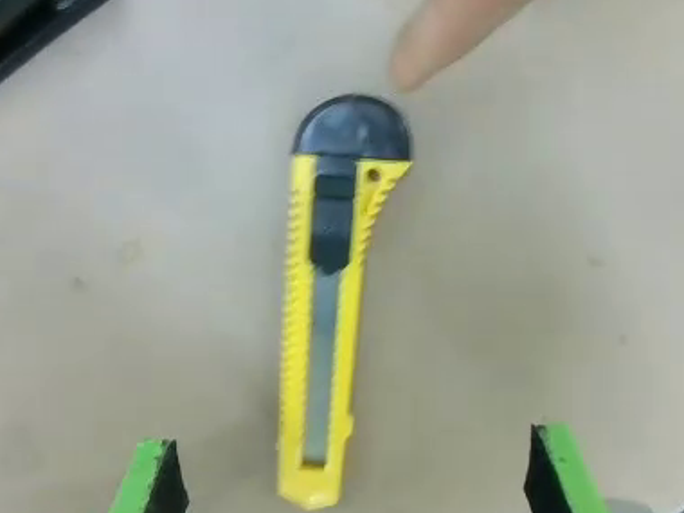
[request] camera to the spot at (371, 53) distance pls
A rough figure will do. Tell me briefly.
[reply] Maybe 20cm.
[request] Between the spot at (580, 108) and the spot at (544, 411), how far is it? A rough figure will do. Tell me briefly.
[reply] ~11cm
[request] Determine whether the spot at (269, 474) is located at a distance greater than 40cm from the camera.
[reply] no
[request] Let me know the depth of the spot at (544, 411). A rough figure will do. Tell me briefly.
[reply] Around 23cm.
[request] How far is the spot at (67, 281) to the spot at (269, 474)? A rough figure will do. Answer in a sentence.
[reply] My estimate is 10cm.
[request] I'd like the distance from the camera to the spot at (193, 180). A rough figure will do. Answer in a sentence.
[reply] The spot at (193, 180) sits about 21cm away.
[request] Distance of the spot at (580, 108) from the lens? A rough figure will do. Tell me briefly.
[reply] 21cm or so.
